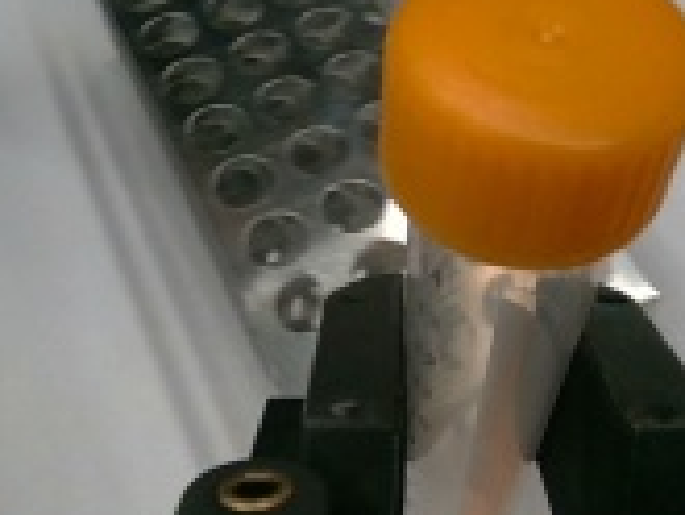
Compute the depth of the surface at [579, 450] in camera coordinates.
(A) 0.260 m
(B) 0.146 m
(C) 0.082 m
(C) 0.082 m

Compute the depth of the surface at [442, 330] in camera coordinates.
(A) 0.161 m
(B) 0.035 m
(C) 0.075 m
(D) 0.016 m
(C) 0.075 m

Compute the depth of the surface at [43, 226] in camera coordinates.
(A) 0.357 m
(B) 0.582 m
(A) 0.357 m

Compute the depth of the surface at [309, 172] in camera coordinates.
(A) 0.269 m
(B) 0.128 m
(A) 0.269 m

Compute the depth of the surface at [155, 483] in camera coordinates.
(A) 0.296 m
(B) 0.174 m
(A) 0.296 m

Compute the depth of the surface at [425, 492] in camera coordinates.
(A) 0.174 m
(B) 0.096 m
(B) 0.096 m

